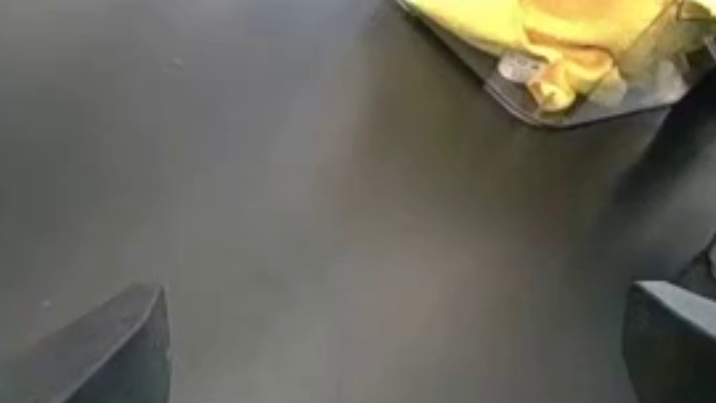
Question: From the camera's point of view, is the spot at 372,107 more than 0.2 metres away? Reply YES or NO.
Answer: YES.

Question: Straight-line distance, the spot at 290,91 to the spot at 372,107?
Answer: 0.047 metres.

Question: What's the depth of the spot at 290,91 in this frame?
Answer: 0.404 metres.

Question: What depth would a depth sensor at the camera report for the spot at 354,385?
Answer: 0.288 metres.

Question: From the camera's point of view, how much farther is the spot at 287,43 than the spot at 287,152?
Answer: 0.068 metres.

